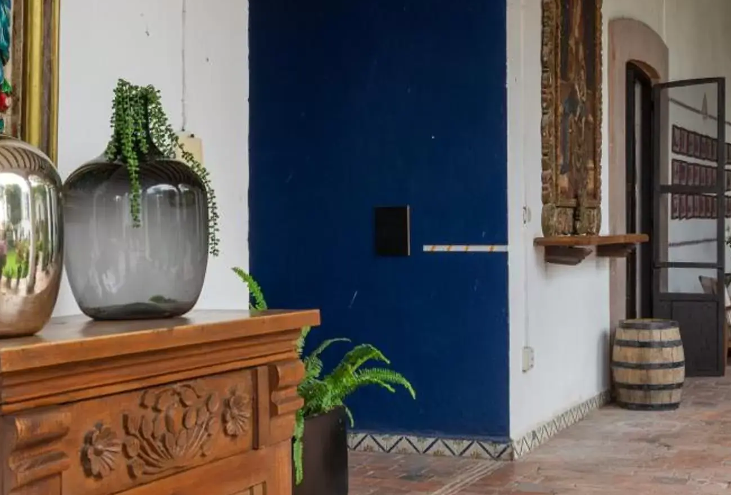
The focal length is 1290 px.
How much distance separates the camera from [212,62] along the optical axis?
3555 millimetres

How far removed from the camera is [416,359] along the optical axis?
611 centimetres

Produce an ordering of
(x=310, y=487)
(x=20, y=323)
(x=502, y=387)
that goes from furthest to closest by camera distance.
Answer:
1. (x=502, y=387)
2. (x=310, y=487)
3. (x=20, y=323)

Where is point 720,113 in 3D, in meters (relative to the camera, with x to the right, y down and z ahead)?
(2.07, -0.78, 7.55)

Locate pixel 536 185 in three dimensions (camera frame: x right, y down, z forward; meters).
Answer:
(0.84, -0.30, 6.30)

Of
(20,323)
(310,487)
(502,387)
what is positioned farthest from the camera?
(502,387)

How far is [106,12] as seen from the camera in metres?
3.08

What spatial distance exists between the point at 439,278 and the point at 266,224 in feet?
3.10

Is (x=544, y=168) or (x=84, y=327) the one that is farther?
(x=544, y=168)

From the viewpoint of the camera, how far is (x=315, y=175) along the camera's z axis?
6.27 metres

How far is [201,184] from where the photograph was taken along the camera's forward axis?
251 centimetres

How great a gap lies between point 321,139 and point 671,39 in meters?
4.04

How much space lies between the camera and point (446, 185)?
6036 millimetres

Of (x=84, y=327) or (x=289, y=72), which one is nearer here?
(x=84, y=327)

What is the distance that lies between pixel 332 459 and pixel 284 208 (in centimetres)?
325

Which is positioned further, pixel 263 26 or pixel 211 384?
pixel 263 26

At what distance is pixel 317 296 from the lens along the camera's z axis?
6.31 metres

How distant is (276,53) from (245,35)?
2.65 metres

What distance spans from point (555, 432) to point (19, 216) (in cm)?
480

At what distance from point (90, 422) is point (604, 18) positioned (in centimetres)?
598

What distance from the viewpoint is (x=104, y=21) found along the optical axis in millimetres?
3072

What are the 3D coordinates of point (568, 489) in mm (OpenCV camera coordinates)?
(824, 980, 5268)

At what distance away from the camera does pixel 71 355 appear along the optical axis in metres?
1.99
